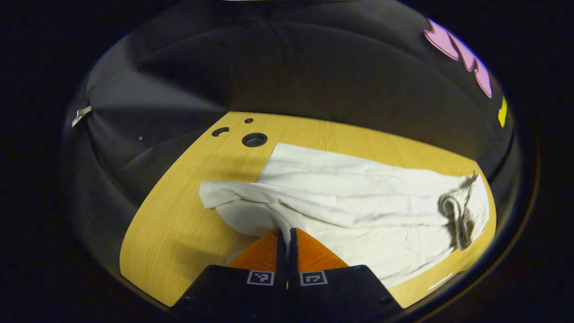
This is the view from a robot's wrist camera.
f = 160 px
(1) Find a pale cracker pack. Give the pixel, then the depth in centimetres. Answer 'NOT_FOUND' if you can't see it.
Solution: NOT_FOUND
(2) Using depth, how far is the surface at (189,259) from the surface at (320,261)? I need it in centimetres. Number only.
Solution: 15.5
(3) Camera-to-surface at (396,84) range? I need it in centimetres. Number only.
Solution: 21.9
